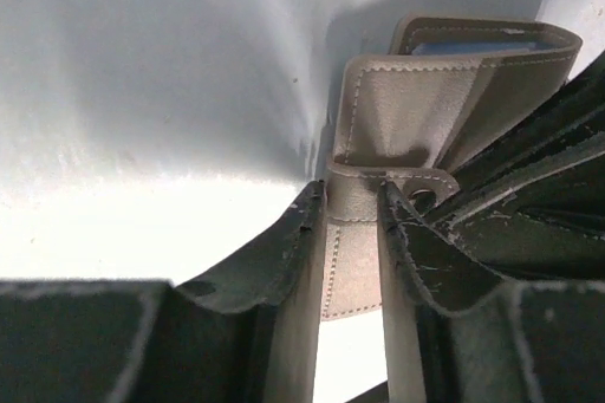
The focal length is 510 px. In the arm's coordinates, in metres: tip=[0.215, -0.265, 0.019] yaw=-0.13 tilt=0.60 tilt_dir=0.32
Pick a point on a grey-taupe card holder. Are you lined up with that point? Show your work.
Grey-taupe card holder: pixel (437, 97)
Spot straight below the gripper: (345, 189)
Offset right in the picture ≈ 0.029 m
Offset up in the picture ≈ 0.025 m
Picture right, in the arm's axes = (cos(yaw), sin(yaw)) = (cos(-0.13), sin(-0.13)) = (0.992, -0.130)
Picture up, in the arm's axes = (-sin(yaw), cos(yaw)) = (0.130, 0.992)
Move = offset right × picture right + offset up × picture up = 0.029 × (0.992, -0.130) + 0.025 × (0.130, 0.992) = (0.032, 0.021) m
New position = tip + move = (0.215, -0.265) + (0.032, 0.021) = (0.247, -0.244) m
Distance to move = √(0.032² + 0.021²) = 0.038 m
Lined up (within 0.02 m)? 0.038 ≥ 0.02, so no
